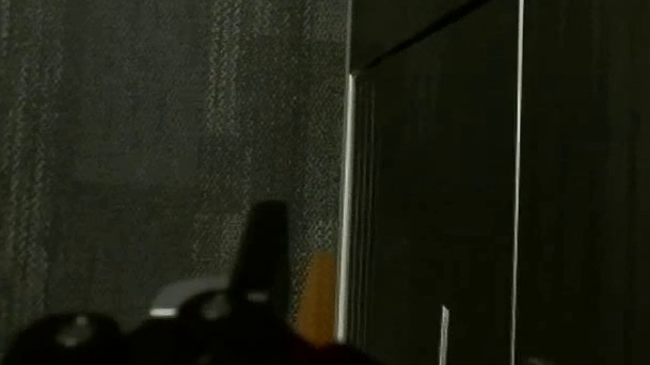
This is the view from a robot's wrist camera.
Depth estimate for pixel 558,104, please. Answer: 13.8in
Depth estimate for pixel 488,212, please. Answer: 17.2in
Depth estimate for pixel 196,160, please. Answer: 38.1in
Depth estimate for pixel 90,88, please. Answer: 37.2in
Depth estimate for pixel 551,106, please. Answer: 14.1in
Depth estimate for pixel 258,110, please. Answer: 38.6in
